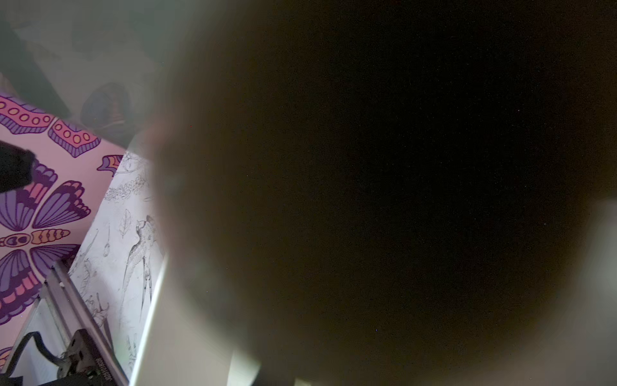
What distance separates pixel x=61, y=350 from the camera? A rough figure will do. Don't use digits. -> three hundred sixty-six millimetres
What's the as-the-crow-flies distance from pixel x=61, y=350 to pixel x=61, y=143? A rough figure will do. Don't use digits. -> three hundred fifty-six millimetres
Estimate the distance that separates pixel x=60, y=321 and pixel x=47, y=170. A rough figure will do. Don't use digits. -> two hundred seventy millimetres
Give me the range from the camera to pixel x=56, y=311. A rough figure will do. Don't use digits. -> four hundred eleven millimetres
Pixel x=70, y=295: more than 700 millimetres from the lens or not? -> no
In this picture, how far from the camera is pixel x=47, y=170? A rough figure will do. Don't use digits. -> four hundred twenty-eight millimetres
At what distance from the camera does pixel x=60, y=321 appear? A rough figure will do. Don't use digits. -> three hundred ninety-five millimetres
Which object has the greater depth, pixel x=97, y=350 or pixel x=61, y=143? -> pixel x=61, y=143
